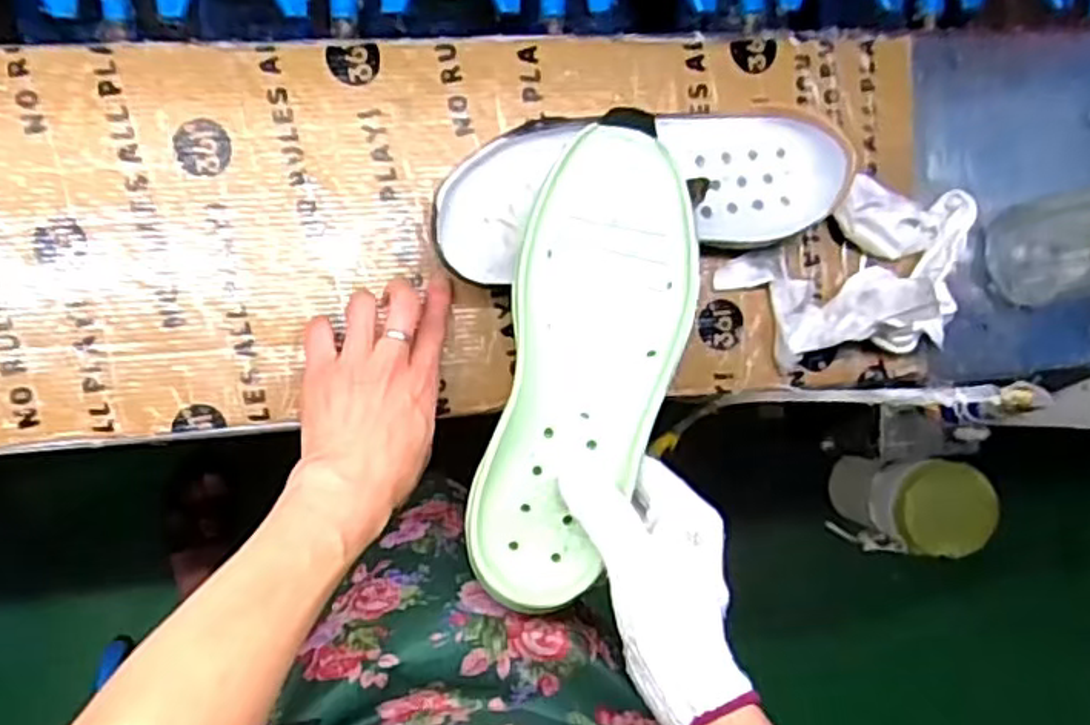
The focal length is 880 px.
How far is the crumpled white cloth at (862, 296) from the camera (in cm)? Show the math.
Opposite edges: (713, 271), (956, 271)
Real size: about 15.7 cm
Apparent size = 956 - 713 = 243 px
Distance = focal length * real size / apparent size = 880 * 15.7 / 243 = 56.9 cm
